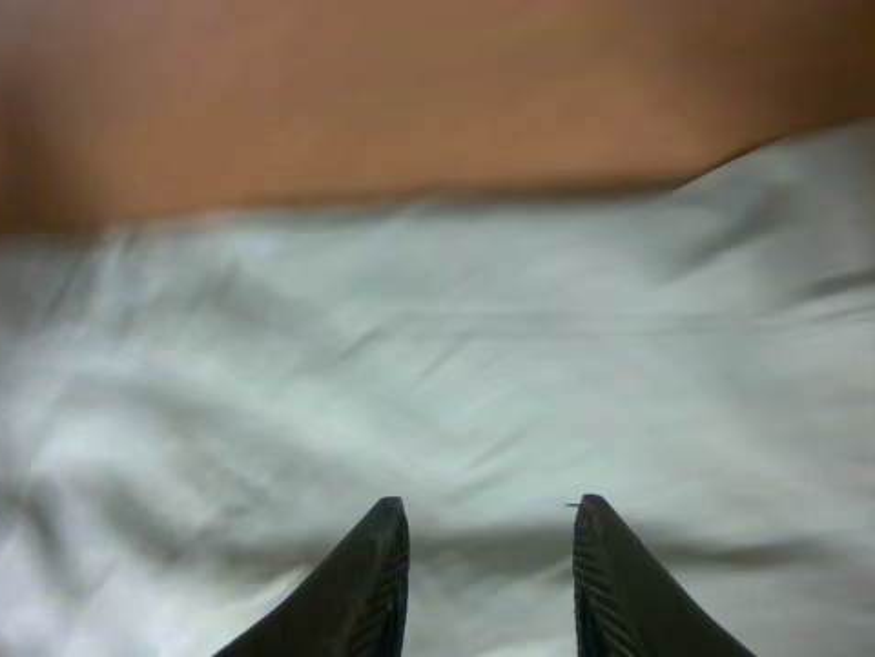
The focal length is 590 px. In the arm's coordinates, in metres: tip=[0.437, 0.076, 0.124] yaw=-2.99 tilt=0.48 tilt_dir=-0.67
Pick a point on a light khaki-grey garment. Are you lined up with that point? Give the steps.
Light khaki-grey garment: at (662, 353)
Spot straight below the gripper: (612, 392)
Offset right in the image ≈ 0.018 m
Offset up in the image ≈ 0.016 m
Image right, in the arm's axes = (cos(yaw), sin(yaw)) = (cos(-2.99), sin(-2.99)) = (-0.989, -0.151)
Image up, in the arm's axes = (-sin(yaw), cos(yaw)) = (0.151, -0.989)
Move = offset right * image right + offset up * image up = 0.018 * (-0.989, -0.151) + 0.016 * (0.151, -0.989) = (-0.015, -0.019) m
Target = tip + move = (0.437, 0.076) + (-0.015, -0.019) = (0.422, 0.057) m
Distance to move = sqrt((-0.015)^2 + (-0.019)^2) = 0.024 m
Lined up (within 0.02 m)? 0.024 >= 0.02, so no
